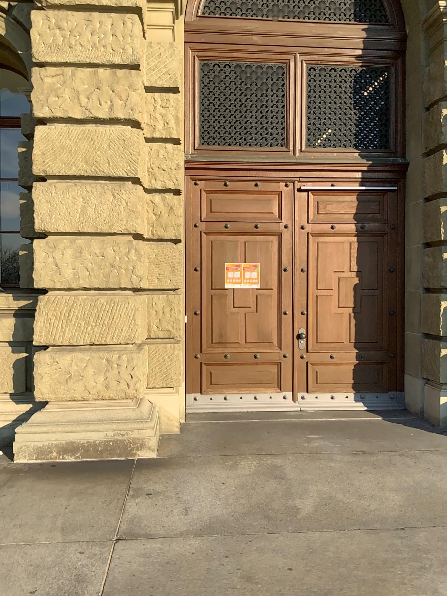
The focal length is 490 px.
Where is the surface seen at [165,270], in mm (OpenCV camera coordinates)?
(-567, -212, 4887)

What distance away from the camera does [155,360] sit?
187 inches

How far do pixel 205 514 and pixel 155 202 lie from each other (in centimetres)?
295

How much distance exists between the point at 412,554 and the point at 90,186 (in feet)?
12.2

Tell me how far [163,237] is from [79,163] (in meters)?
1.05

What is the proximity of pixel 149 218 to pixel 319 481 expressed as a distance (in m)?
2.79

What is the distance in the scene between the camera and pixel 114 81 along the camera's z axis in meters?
4.50

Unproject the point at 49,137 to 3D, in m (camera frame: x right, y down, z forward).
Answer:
(-1.56, -1.39, 4.44)

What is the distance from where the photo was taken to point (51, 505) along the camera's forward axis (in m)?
3.40

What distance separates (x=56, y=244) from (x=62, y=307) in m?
0.57

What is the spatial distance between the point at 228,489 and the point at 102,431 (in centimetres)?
123

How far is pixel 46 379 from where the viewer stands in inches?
176

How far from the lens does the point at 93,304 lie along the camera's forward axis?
4.47 meters

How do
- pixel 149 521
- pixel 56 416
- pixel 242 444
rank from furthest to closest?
1. pixel 242 444
2. pixel 56 416
3. pixel 149 521

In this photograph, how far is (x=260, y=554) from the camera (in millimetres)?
2773

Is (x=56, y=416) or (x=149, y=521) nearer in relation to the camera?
(x=149, y=521)

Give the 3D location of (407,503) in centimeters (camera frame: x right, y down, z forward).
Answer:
(129, 147, 344)

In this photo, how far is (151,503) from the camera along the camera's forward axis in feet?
11.2

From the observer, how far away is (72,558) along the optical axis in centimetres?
274

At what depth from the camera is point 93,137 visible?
445 cm

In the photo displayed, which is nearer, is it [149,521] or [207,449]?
[149,521]

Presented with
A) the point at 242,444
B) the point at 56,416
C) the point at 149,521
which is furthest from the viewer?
the point at 242,444
